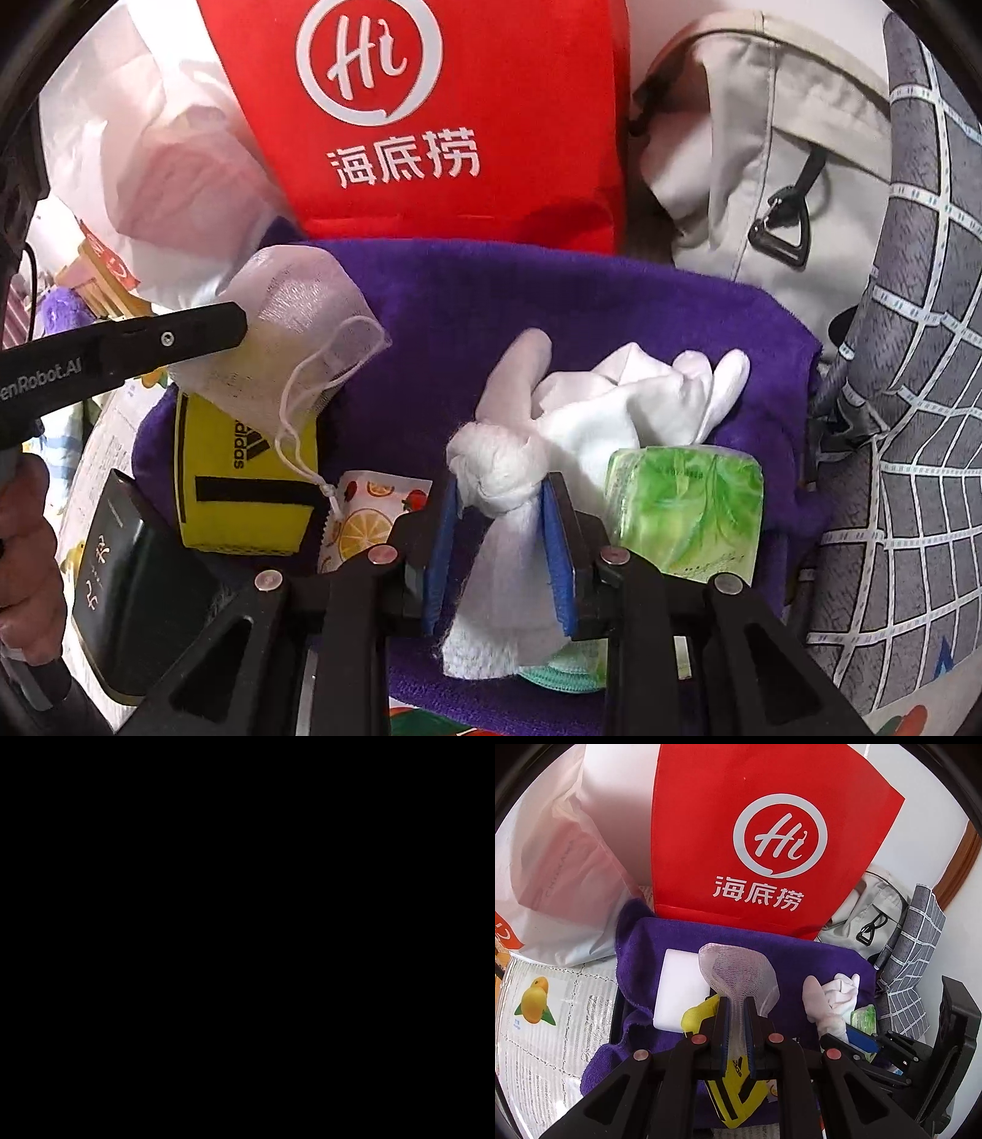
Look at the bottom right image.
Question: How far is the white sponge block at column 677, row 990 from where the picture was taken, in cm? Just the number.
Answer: 16.0

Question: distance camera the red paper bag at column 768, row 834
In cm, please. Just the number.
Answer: 13.1

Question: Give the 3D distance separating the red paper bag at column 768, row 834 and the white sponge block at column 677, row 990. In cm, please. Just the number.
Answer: 15.7

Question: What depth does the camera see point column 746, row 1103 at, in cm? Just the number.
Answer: 11.0

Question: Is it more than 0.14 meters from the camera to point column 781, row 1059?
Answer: No

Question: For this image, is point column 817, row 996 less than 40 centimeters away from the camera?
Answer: Yes

